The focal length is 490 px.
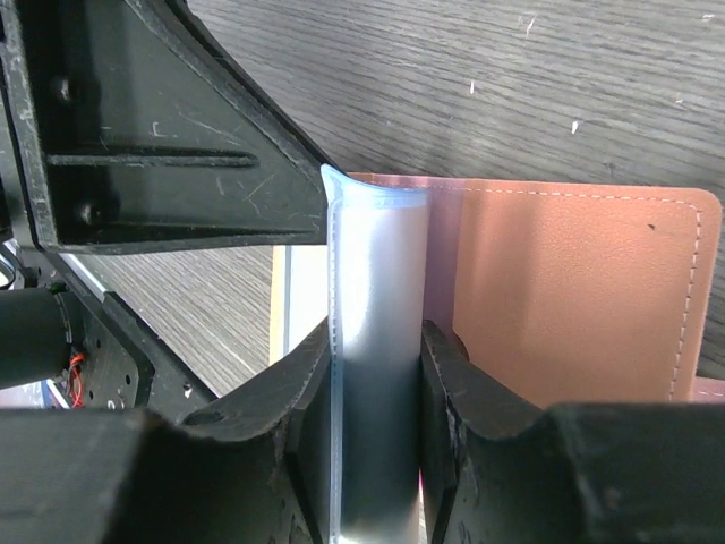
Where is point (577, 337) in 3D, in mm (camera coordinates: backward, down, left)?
(-113, 15, -51)

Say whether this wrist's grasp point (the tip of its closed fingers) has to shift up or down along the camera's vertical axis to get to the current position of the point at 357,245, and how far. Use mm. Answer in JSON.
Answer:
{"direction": "up", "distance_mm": 23}

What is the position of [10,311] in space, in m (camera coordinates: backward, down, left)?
(-0.304, 0.024, 0.213)

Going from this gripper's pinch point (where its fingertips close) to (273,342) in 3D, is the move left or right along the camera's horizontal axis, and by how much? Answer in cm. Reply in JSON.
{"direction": "left", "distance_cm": 4.0}

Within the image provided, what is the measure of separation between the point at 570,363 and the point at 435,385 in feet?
0.128

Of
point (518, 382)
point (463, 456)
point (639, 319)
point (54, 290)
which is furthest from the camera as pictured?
point (54, 290)

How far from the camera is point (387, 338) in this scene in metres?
0.109

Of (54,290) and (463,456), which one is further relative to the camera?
(54,290)

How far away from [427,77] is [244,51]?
99 millimetres

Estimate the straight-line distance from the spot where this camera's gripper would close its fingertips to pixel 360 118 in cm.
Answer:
7.9

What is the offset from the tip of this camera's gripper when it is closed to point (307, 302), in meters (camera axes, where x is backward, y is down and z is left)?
(-0.032, -0.006, 0.024)

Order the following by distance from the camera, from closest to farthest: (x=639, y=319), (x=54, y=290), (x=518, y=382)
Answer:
1. (x=639, y=319)
2. (x=518, y=382)
3. (x=54, y=290)

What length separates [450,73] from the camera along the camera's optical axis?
0.504ft

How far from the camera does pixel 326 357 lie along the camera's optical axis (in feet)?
0.371

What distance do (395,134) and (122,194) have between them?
88 millimetres

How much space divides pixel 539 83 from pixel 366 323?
0.281ft

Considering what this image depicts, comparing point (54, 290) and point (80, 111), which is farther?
point (54, 290)

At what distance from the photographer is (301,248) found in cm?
18.6

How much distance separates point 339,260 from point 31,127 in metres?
0.075

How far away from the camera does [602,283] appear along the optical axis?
0.356ft

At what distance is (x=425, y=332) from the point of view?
128 millimetres

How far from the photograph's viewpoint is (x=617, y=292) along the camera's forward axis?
4.18 inches

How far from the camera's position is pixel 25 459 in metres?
0.032

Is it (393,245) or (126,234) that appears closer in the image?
(393,245)

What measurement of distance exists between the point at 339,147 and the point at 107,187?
0.084m

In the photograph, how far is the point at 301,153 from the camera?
0.434ft

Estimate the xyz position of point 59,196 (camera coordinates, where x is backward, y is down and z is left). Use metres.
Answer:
(-0.121, -0.018, 0.073)
